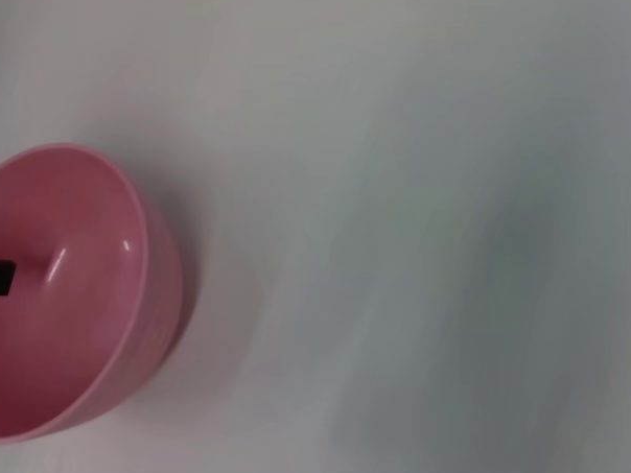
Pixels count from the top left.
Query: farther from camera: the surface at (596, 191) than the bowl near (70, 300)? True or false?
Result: false
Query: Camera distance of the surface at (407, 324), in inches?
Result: 14.2
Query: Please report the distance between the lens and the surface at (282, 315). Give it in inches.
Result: 14.9
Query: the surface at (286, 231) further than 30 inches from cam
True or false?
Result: false
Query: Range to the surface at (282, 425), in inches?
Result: 14.5
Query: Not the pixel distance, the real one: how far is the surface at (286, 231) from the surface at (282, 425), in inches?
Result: 4.4
